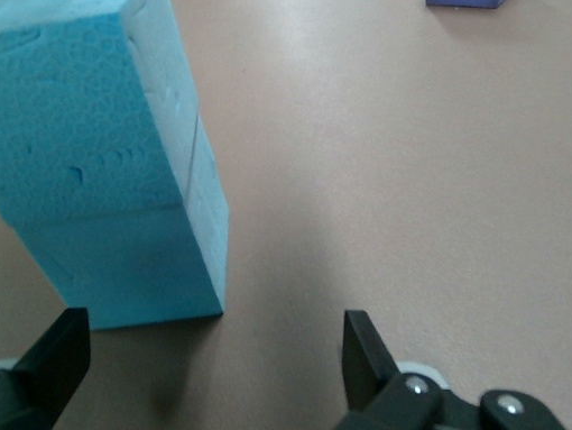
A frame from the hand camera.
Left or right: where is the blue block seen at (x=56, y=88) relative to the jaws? That's left.
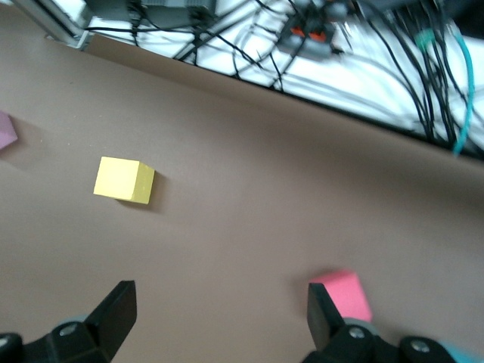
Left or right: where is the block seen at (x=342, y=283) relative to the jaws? That's right.
